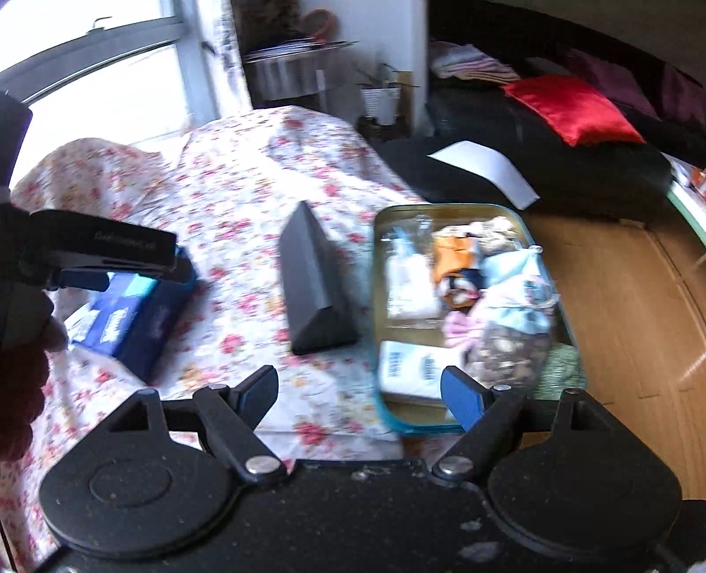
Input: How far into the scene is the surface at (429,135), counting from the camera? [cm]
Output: Approx. 92.9 centimetres.
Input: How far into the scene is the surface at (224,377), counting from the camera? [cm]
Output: Approx. 28.1 centimetres.
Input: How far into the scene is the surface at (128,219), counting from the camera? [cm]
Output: Approx. 45.2 centimetres.
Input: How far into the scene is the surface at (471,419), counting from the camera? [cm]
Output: Approx. 9.9 centimetres.
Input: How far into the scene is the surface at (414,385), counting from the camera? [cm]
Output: Approx. 25.8 centimetres.
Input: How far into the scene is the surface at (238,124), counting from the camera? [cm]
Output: Approx. 65.6 centimetres.
